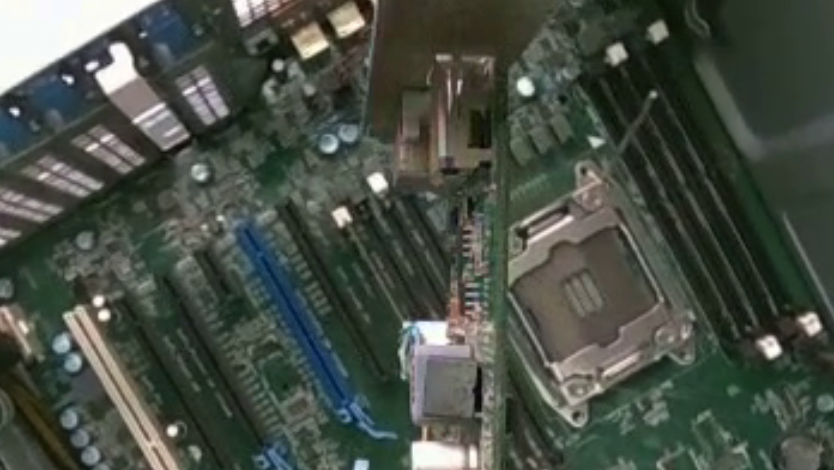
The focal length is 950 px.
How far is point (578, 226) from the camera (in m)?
0.417
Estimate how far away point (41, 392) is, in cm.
42.0
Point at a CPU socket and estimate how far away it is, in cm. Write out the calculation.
Position in the image: (600, 310)
Opposite edges: (532, 215), (636, 373)
Span in pixels = sqrt((636 - 532)^2 + (373 - 215)^2) = 189 px
True span ≈ 8.5 cm
Distance from the camera = focal length * true span / span in pixels = 950 * 8.5 / 189 = 42.7 cm
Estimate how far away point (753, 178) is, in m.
0.420
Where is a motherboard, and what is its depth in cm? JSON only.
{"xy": [216, 322], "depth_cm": 41.9}
